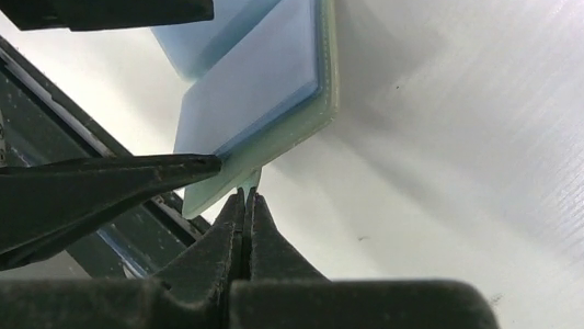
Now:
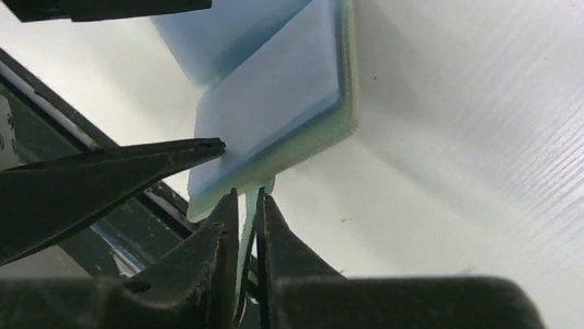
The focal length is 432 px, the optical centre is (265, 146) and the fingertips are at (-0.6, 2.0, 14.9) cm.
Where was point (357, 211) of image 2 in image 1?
[362, 229]
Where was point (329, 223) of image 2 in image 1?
[333, 238]
